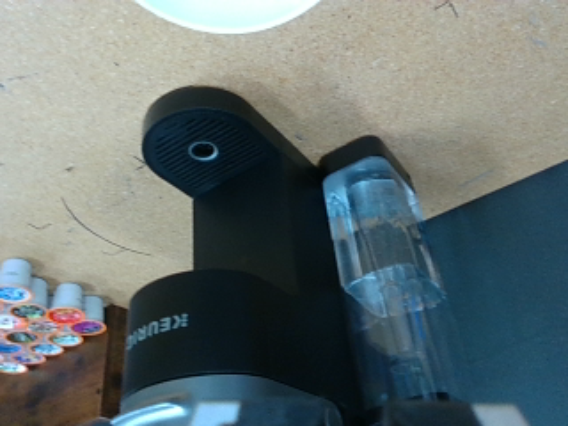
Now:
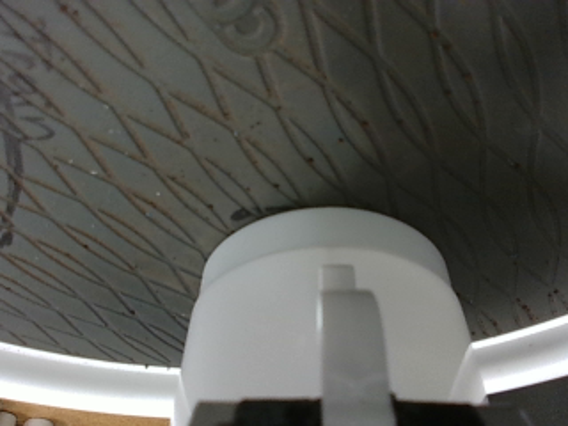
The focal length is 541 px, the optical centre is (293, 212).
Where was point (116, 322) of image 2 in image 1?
out of view
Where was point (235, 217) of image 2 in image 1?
out of view
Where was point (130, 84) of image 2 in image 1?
out of view
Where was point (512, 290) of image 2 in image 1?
out of view
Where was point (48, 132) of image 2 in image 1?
out of view
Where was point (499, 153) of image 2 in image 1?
out of view
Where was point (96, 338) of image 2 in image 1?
out of view
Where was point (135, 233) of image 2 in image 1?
out of view
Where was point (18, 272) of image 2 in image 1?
out of view
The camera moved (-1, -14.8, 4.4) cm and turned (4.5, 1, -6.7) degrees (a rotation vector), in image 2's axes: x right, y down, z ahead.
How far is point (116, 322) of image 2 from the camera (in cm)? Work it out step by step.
Match in image 1: out of view, so can't triangulate
Depth ≈ 15.6 cm
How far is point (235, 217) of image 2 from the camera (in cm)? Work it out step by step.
Match in image 1: out of view, so can't triangulate
Depth ≈ 12.3 cm
